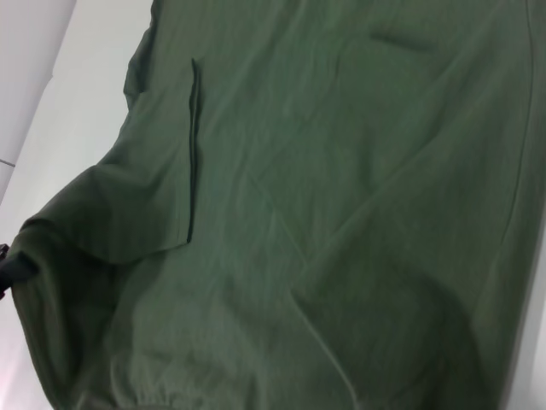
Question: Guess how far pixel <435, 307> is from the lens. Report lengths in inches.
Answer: Its depth is about 8.7 in.

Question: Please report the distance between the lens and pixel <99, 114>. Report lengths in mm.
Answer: It's about 634 mm away.

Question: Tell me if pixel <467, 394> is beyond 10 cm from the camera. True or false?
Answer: true

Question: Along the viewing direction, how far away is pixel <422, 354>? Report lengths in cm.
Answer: I'd say 21.7 cm.

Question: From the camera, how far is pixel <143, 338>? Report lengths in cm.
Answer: Close to 37.5 cm.

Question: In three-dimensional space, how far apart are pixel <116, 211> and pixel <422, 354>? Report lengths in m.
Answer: It comes to 0.301 m.

